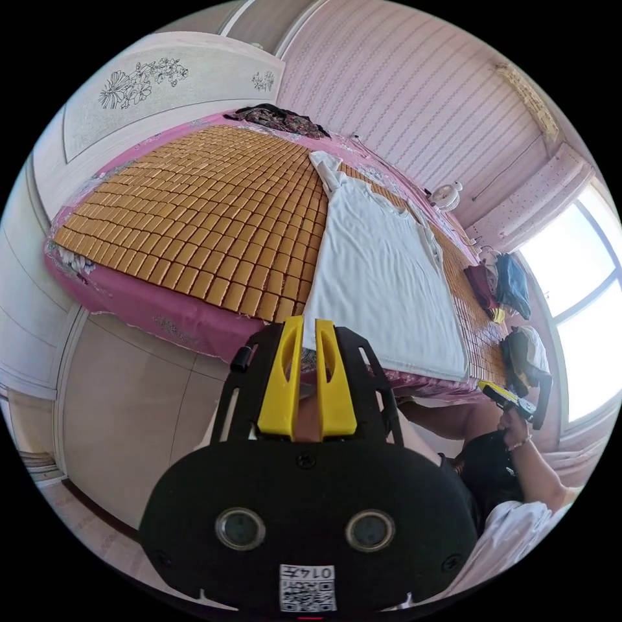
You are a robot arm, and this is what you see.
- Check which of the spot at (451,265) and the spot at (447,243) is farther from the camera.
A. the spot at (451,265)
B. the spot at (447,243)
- B.
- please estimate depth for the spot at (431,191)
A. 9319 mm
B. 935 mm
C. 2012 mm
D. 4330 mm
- C.
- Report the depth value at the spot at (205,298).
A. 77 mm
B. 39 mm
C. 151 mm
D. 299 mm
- D.
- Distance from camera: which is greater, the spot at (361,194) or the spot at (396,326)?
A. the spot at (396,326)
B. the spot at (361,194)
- B.
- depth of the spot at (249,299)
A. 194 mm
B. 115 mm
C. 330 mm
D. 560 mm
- C.
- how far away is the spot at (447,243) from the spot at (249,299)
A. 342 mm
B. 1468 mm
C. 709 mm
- B.
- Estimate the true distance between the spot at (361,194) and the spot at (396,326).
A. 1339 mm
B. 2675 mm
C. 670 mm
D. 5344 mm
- C.
